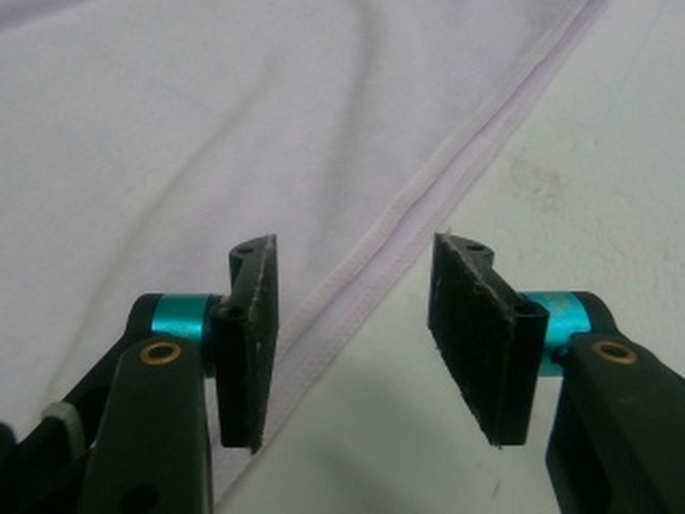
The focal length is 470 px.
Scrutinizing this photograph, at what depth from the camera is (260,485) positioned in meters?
0.12

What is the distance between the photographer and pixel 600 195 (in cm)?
17.7

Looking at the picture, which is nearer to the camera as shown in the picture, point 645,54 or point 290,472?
point 290,472

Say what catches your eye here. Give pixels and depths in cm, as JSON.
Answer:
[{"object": "hem", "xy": [454, 161], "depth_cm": 19.2}]

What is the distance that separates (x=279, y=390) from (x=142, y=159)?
12.9 centimetres

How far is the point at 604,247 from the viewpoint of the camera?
0.532ft

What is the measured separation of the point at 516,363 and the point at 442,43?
0.713ft

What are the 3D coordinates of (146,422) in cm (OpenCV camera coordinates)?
(-2.3, 2.0, 5.3)

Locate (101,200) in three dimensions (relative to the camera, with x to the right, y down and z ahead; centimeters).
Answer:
(-10.1, -2.4, 18.7)

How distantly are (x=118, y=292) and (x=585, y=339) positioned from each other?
0.14 meters

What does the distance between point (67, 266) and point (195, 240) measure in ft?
0.16

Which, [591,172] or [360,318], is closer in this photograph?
[360,318]

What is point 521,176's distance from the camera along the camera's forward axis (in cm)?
18.5

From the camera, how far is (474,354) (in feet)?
0.28

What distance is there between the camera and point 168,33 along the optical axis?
10.85 inches

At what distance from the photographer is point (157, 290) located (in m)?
0.16

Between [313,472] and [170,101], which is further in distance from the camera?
[170,101]

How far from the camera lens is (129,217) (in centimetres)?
18.0
